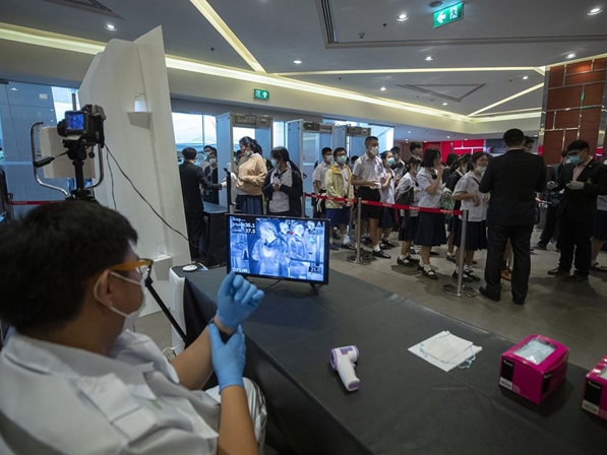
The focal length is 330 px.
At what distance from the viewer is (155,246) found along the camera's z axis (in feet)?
9.72

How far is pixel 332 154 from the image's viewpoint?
576 cm

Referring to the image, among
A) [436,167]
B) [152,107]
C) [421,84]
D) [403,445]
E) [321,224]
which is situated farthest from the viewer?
[421,84]

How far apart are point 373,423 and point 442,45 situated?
597 centimetres

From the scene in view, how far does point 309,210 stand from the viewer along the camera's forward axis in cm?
930

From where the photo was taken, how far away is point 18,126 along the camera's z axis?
5571 mm

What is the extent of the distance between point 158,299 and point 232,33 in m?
4.85

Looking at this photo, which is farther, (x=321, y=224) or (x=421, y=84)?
(x=421, y=84)

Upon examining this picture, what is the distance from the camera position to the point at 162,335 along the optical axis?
8.68 feet

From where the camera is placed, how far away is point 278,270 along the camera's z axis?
5.62ft

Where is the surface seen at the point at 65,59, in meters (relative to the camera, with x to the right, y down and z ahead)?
(-3.85, -2.73, 5.34)

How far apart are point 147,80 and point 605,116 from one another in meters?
7.17

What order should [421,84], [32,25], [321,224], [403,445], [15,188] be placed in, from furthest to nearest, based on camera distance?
1. [421,84]
2. [15,188]
3. [32,25]
4. [321,224]
5. [403,445]

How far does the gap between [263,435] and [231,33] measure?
5658mm

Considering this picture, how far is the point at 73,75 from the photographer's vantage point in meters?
5.44

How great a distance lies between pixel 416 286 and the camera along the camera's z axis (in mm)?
3714

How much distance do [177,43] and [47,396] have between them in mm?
6034

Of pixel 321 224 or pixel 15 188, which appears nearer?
pixel 321 224

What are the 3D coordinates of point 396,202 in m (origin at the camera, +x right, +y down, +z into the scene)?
(1.34, -0.36, 4.74)

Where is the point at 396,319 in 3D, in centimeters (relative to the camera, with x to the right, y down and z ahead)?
(39, 39, 138)

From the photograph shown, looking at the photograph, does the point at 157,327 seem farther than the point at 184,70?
No

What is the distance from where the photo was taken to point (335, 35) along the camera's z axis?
4951mm

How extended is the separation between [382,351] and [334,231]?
5253 mm
